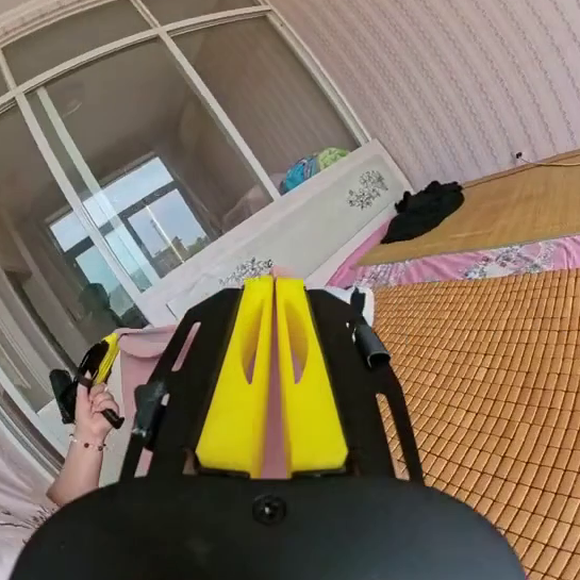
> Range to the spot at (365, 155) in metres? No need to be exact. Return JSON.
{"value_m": 2.0}
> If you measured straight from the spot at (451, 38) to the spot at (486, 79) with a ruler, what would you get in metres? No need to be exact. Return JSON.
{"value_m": 0.3}
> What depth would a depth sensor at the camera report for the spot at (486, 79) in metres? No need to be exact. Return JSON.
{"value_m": 1.2}
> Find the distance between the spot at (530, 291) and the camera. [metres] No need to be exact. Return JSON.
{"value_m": 0.7}
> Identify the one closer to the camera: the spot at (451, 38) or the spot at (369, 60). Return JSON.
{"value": "spot at (451, 38)"}
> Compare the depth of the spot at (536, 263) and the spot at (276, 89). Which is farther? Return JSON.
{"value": "spot at (276, 89)"}
